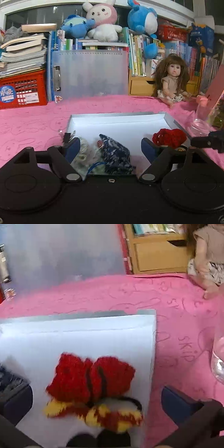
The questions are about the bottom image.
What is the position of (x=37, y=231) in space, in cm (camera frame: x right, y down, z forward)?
(-18.3, -25.9, 49.0)

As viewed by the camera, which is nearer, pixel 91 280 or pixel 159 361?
pixel 159 361

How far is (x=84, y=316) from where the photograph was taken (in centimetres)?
35.4

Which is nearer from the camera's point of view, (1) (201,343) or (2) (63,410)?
(2) (63,410)

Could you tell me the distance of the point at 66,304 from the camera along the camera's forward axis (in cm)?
45.9

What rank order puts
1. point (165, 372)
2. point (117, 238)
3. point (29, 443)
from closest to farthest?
point (29, 443) < point (165, 372) < point (117, 238)

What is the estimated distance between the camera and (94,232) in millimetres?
486

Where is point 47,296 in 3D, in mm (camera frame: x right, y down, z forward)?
(-153, -94, 516)

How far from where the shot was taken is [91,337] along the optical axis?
0.341 metres

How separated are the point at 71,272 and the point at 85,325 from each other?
236mm

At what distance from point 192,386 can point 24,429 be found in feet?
0.635

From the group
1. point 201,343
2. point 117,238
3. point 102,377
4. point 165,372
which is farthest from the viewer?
point 117,238

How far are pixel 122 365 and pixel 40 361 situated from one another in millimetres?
147

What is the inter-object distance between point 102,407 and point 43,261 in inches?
17.28

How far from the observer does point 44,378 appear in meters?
0.283

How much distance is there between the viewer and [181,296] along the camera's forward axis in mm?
406

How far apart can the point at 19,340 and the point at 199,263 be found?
1.201 ft

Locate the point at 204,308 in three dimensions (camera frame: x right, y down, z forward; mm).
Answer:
(159, -46, 362)

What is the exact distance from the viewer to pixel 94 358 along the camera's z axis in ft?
0.986

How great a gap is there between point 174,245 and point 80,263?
231 mm

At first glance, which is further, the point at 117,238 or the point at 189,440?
the point at 117,238

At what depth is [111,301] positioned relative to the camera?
43.6 centimetres

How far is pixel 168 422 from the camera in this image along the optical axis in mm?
207
